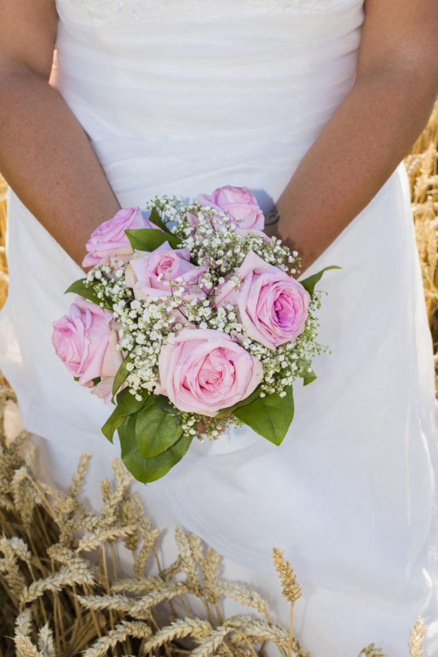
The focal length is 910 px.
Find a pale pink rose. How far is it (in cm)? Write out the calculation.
Location: (206, 370)
Edge pixels: (159, 365), (263, 377)
Size in the image = √((263 - 159)² + (377 - 365)²) = 105 px
True size ≈ 8.1 cm
Distance from the camera = focal length × true size / size in the image = 910 × 8.1 / 105 = 70.2 cm
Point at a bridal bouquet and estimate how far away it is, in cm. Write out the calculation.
Location: (189, 327)
Edge pixels: (139, 479), (234, 188)
Size in the image = √((234 - 139)² + (479 - 188)²) = 306 px
True size ≈ 25.6 cm
Distance from the camera = focal length × true size / size in the image = 910 × 25.6 / 306 = 76.1 cm
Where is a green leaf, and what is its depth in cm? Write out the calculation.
Location: (148, 464)
Edge pixels: (120, 444), (176, 463)
Size in the image = √((176 - 120)² + (463 - 444)²) = 59 px
True size ≈ 5.2 cm
Distance from the camera = focal length × true size / size in the image = 910 × 5.2 / 59 = 80.2 cm
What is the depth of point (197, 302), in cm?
73.2
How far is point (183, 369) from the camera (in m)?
0.697
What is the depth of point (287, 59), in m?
0.952
